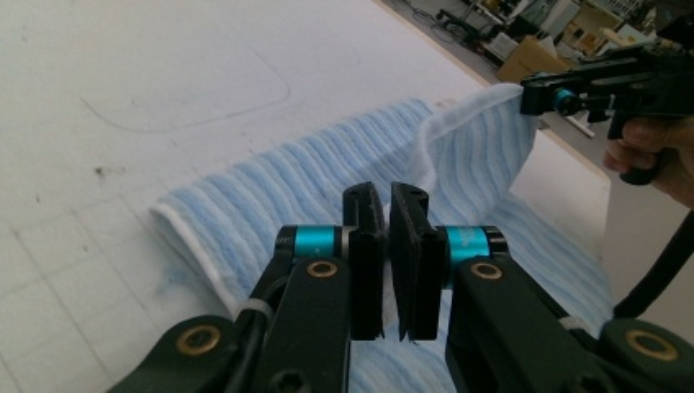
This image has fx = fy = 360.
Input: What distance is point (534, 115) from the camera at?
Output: Approximately 26.8 centimetres
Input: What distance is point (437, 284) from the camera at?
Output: Approximately 7.9 centimetres
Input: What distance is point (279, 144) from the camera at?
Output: Approximately 23.8 centimetres
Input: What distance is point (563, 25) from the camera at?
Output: Approximately 306.9 centimetres
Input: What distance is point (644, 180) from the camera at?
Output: Approximately 29.5 centimetres
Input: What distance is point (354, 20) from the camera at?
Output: Approximately 49.6 centimetres
